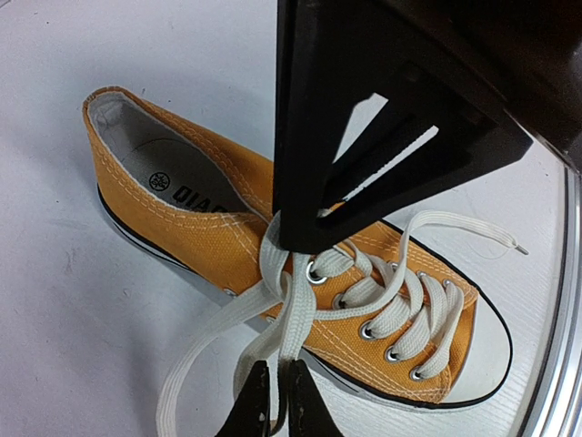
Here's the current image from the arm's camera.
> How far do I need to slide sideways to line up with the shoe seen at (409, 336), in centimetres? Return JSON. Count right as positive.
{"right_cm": 5.0}
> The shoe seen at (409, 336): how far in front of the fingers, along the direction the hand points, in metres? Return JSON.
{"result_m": 0.016}
